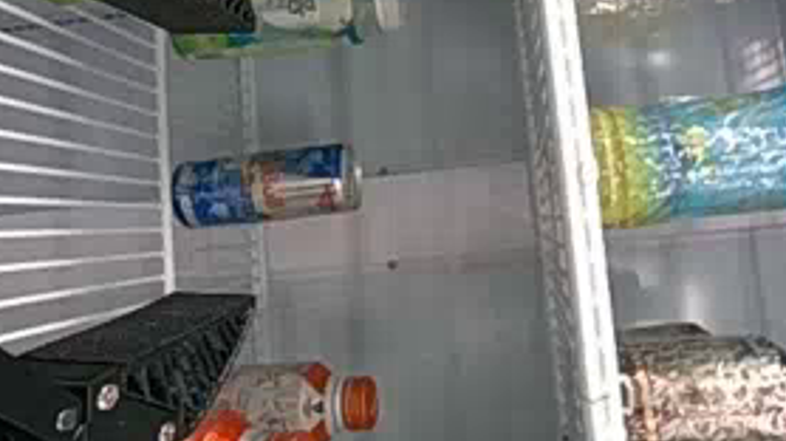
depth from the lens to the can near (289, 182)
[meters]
approx. 0.440 m
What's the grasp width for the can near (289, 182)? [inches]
approx. 2.0 in
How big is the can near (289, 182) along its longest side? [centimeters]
approx. 13.5 cm
